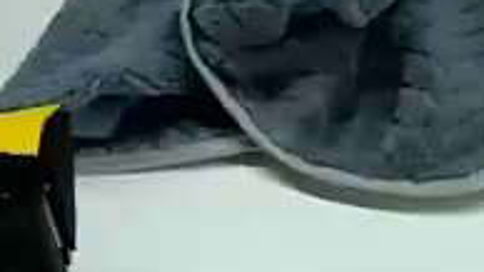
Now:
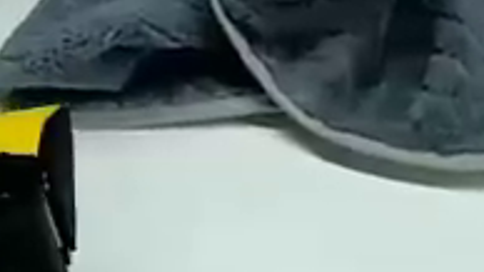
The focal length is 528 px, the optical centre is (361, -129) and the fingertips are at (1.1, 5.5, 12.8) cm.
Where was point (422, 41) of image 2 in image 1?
[391, 76]
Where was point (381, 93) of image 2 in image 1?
[357, 127]
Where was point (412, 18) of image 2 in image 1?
[381, 55]
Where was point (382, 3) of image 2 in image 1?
[351, 43]
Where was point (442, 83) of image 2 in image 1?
[413, 115]
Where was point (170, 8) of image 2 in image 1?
[151, 58]
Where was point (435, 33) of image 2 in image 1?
[403, 68]
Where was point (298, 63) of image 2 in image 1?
[274, 104]
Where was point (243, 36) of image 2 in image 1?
[220, 80]
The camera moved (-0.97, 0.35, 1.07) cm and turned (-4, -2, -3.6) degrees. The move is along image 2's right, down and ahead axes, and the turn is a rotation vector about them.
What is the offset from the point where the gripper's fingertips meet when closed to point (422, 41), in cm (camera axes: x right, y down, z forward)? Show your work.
Same point in image 1: (391, 76)
Lens distortion: too large to triangulate
Estimated depth ≈ 21.2 cm
Right of the camera ≈ 2.6 cm
Down from the camera ≈ 7.1 cm
Offset = (right, down, depth) − fingertips = (2.6, 7.1, 21.2) − (1.1, 5.5, 12.8) = (1.5, 1.6, 8.4) cm
Between the fingers? no
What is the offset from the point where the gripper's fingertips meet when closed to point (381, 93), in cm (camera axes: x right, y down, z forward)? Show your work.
Same point in image 1: (357, 127)
Lens distortion: too large to triangulate
Estimated depth ≈ 19.9 cm
Right of the camera ≈ 0.8 cm
Down from the camera ≈ 8.9 cm
Offset = (right, down, depth) − fingertips = (0.8, 8.9, 19.9) − (1.1, 5.5, 12.8) = (-0.3, 3.4, 7.1) cm
Between the fingers? no
